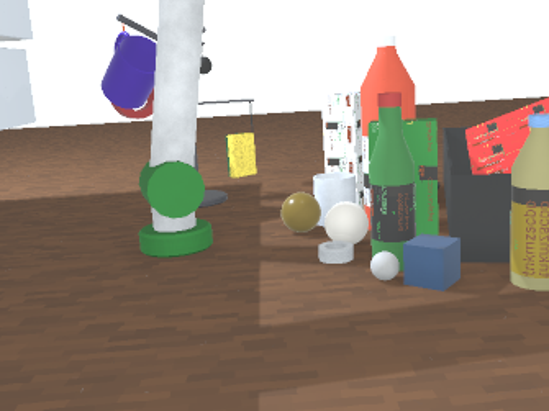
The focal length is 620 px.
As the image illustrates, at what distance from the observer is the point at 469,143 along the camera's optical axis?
123.9cm

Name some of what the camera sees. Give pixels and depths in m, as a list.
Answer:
- bottle [392, 182]: 0.779 m
- block [431, 261]: 0.725 m
- sponge [241, 154]: 1.298 m
- ball [300, 212]: 0.994 m

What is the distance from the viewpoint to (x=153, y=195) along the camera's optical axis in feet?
3.018

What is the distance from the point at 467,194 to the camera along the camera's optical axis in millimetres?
798

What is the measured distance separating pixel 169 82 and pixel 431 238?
44.2 centimetres

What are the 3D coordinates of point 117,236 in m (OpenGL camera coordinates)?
(-0.271, -0.054, -1.091)

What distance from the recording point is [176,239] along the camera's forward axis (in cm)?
93.4

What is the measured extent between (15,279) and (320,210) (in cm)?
46.6

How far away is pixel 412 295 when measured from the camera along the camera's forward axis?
0.719 m

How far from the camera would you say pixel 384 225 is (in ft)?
2.612

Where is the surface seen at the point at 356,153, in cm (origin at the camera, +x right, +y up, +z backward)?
(15.2, 9.7, -112.9)

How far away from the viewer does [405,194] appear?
2.575ft

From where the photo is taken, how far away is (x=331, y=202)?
1.041m
